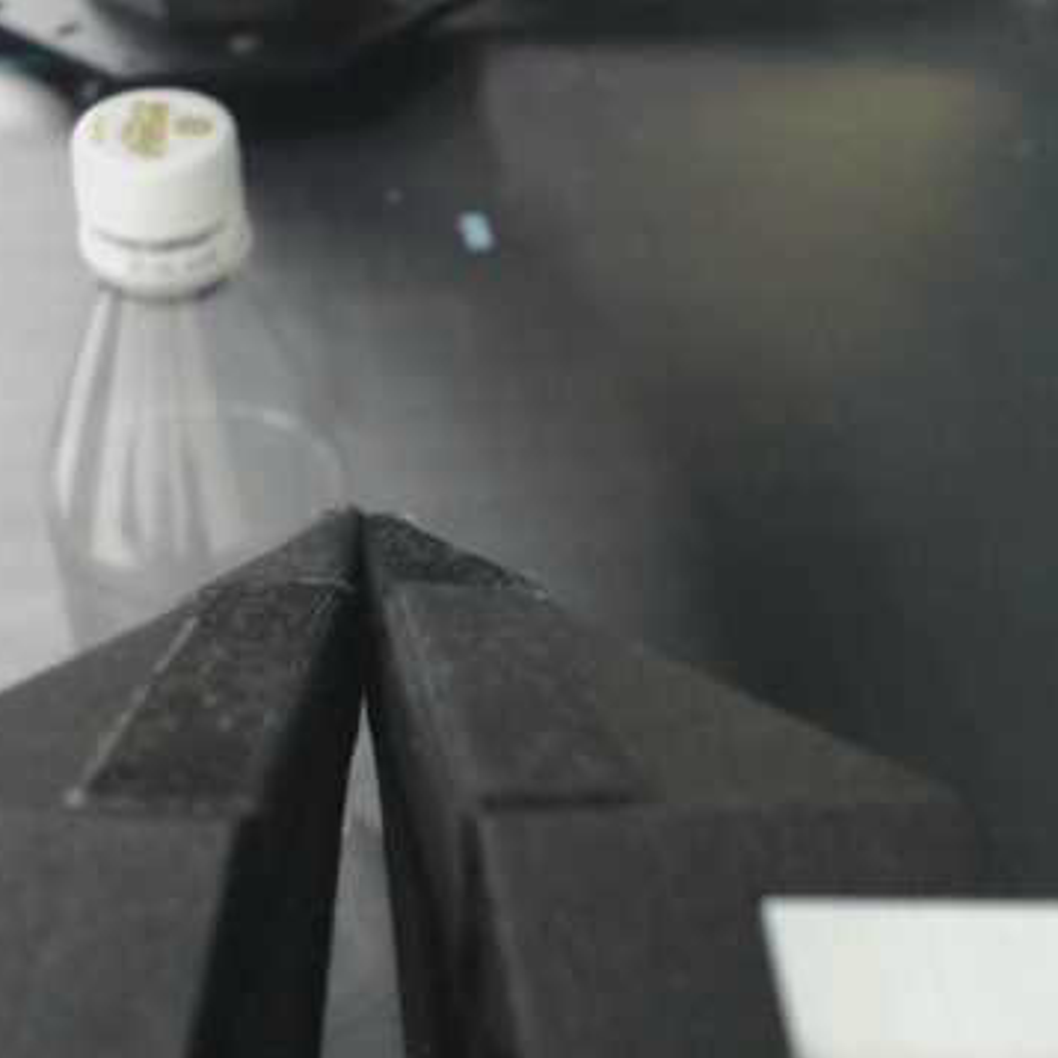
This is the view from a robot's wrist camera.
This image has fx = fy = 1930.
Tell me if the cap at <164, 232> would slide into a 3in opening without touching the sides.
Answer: yep
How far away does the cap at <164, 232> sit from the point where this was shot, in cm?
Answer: 35.7
